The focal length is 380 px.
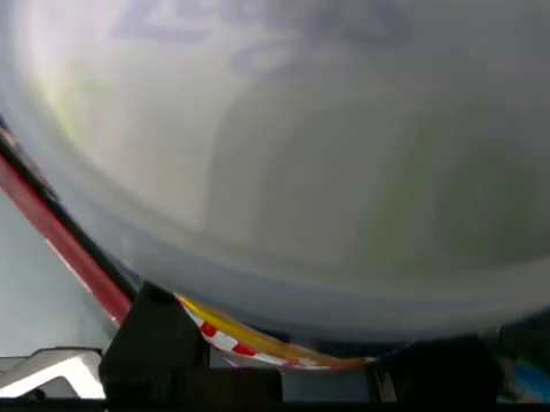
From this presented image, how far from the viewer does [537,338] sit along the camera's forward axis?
247mm

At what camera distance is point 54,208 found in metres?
0.35

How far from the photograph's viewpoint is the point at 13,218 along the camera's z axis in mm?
1257

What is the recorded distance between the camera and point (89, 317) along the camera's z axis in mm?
1157

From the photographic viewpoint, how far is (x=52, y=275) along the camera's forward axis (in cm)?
119.1

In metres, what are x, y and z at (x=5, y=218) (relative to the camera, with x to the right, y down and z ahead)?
(-0.927, 0.041, 1.256)

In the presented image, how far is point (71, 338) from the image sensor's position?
1.14 meters

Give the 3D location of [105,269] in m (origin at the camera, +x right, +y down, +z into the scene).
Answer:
(-0.147, 0.055, 0.324)

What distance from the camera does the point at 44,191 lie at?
353 mm

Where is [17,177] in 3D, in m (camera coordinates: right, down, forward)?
(-0.252, -0.028, 0.358)

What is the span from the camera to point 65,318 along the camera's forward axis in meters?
1.15

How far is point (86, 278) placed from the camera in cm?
32.7
